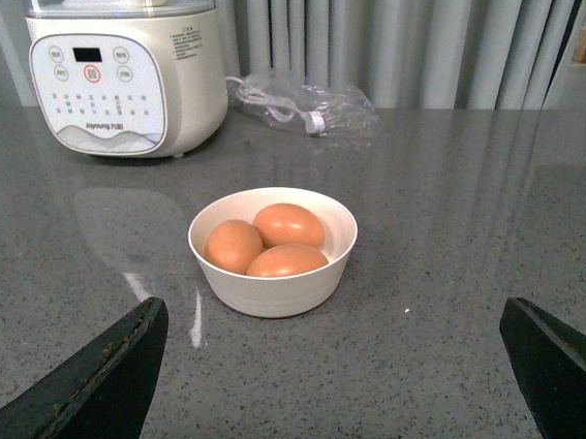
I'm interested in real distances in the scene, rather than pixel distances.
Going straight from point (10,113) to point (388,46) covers 67 cm.
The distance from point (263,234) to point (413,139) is 35 cm.
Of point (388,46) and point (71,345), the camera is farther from point (388,46).
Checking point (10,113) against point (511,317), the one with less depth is point (511,317).
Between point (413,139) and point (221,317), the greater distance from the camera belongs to point (413,139).
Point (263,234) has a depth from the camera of 31 cm.
